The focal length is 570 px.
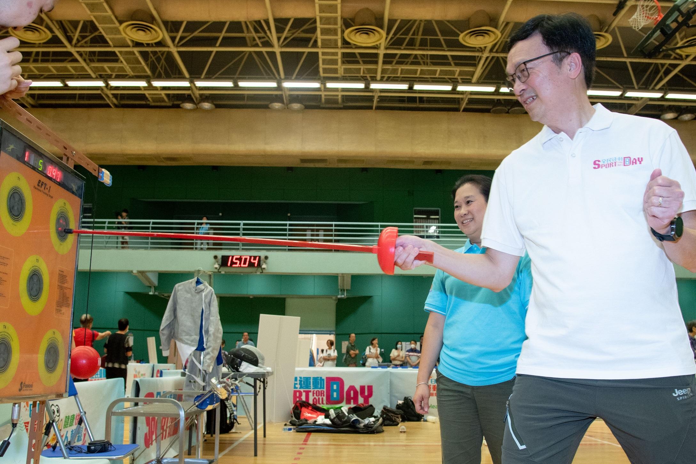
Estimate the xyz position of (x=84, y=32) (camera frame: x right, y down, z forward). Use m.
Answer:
(-6.74, -5.12, 15.02)

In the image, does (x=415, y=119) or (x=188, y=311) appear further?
(x=415, y=119)

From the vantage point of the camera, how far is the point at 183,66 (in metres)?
14.6

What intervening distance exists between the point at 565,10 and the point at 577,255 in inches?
481

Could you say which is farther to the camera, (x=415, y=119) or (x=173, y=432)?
(x=415, y=119)

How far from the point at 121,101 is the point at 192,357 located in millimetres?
13795

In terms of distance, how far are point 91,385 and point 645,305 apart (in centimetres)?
385

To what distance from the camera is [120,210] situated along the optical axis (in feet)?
63.9

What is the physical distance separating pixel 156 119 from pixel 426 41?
797cm

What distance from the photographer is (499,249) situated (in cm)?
165

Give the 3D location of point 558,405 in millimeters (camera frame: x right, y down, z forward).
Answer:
(514, 426, 1383)

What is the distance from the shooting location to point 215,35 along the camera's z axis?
46.9ft

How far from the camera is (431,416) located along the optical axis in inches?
373

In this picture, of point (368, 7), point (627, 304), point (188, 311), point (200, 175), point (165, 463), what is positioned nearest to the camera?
point (627, 304)

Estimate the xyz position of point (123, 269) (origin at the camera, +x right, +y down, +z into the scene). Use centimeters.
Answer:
(-649, 110, 1662)

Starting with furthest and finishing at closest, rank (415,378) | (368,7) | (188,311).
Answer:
(368,7), (415,378), (188,311)

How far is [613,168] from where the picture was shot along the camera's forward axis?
4.84 ft

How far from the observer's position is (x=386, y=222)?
18.8 meters

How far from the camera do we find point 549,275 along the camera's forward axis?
1.49m

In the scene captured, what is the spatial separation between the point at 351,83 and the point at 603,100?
23.0 ft

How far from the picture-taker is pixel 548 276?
1496 millimetres

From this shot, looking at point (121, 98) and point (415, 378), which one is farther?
point (121, 98)

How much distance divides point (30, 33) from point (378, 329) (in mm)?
11577
